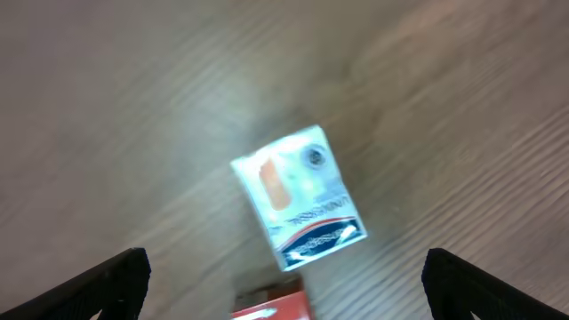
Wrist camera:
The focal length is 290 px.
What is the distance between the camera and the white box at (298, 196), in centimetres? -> 24.7 cm
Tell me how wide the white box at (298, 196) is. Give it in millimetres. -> 78 mm
